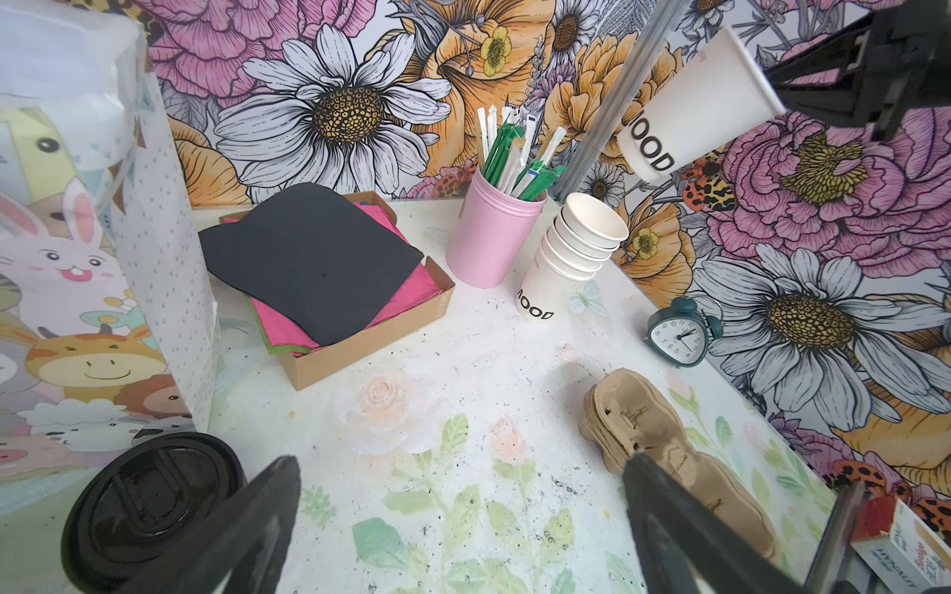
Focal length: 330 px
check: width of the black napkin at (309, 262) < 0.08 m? No.
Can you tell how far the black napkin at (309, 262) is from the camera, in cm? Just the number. 37.4
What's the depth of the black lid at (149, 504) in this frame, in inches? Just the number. 8.1
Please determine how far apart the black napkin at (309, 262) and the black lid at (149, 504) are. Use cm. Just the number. 22.8
